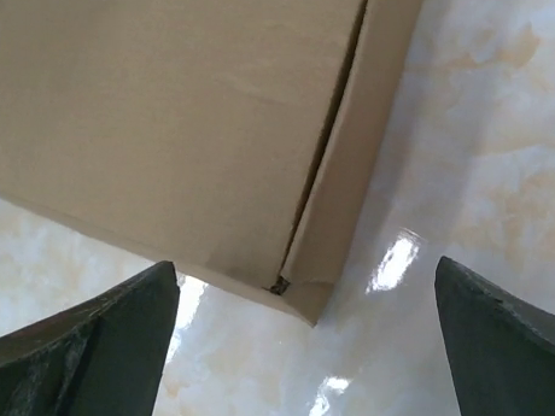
Along the gripper's pointing direction, the box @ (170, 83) lies ahead of the fingertips by 7 centimetres.
For the fingers to line up with the box, the hand should shift 5 centimetres left.
